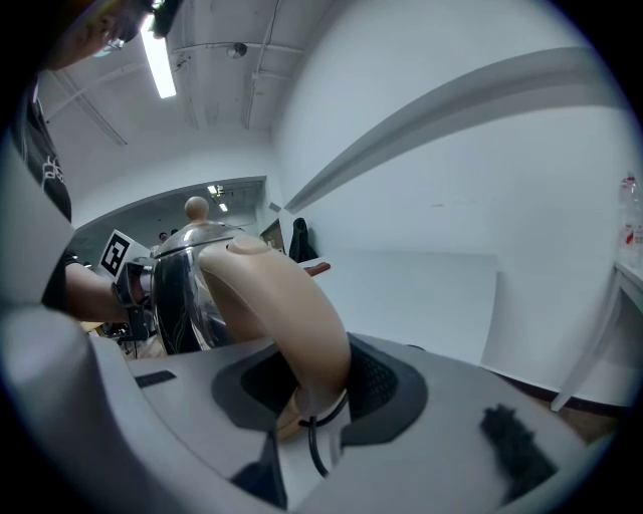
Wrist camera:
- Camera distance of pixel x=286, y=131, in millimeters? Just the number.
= 1710
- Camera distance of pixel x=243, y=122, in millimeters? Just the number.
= 2104
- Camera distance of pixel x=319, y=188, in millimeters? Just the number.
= 1645
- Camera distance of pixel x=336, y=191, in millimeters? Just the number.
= 1403
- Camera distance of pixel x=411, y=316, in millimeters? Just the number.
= 260
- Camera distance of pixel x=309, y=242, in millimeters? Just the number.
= 2246
